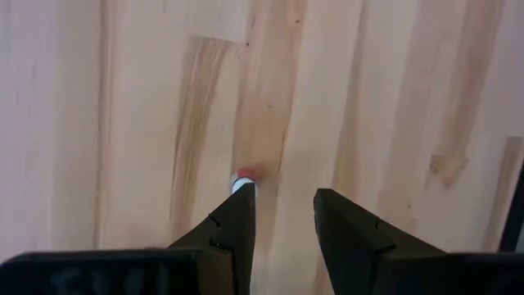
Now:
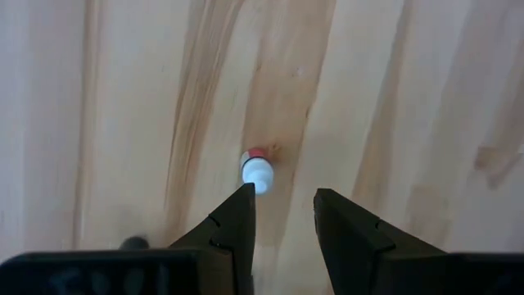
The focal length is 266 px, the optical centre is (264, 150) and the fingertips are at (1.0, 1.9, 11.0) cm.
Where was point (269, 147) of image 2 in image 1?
[254, 166]
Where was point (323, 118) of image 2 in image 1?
[298, 140]
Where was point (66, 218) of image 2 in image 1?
[88, 236]
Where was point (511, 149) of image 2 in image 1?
[459, 155]
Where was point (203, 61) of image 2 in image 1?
[196, 101]
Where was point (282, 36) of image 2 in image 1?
[259, 76]
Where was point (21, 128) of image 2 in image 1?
[50, 161]
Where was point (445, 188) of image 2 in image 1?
[408, 192]
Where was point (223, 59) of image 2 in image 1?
[211, 98]
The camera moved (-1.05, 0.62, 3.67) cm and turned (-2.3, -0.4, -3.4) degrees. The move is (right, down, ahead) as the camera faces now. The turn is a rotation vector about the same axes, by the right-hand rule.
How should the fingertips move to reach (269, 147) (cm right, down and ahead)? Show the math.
In image 1: (254, 166)
Lens distortion: small
Without the rotation = (254, 166) rotated by (2.3, 0.4, 3.4) degrees = (255, 155)
Disparity in x = 255 - 269 = -14 px
Pixels from centre = 255 - 264 = -9 px
Depth = (focal length * move right - pixels from centre * move ahead) / disparity = (266 * (-1.05) - (-9) * 3.67) / (-14) = (-279.3 - (-33.03)) / (-14) = -246.27 / (-14) = 17.6 cm
Right of the camera = (x - centre x) * depth / focal length = (269 - 264) * 17.6 / 266 = 0.3 cm
Down from the camera = (y - centre y) * depth / focal length = (147 - 150) * 17.6 / 266 = -0.2 cm
From the fingertips = (right, down, depth) - fingertips = (0.3, -0.2, 17.6) - (1.0, 1.9, 11.0) = (-0.7, -2.1, 6.6) cm
Between the fingers? no
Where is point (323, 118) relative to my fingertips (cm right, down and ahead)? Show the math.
In image 1: (298, 140)
Lens distortion: small
Without the rotation = (298, 140) rotated by (2.3, 0.4, 3.4) degrees = (301, 131)
Disparity in x = 301 - 323 = -22 px
Pixels from centre = 301 - 264 = 37 px
Depth = (focal length * move right - pixels from centre * move ahead) / disparity = (266 * (-1.05) - 37 * 3.67) / (-22) = (-279.3 - 135.79) / (-22) = -415.09 / (-22) = 18.9 cm
Right of the camera = (x - centre x) * depth / focal length = (323 - 264) * 18.9 / 266 = 4.2 cm
Down from the camera = (y - centre y) * depth / focal length = (118 - 150) * 18.9 / 266 = -2.3 cm
From the fingertips = (right, down, depth) - fingertips = (4.2, -2.3, 18.9) - (1.0, 1.9, 11.0) = (3.2, -4.2, 7.9) cm
Between the fingers? no
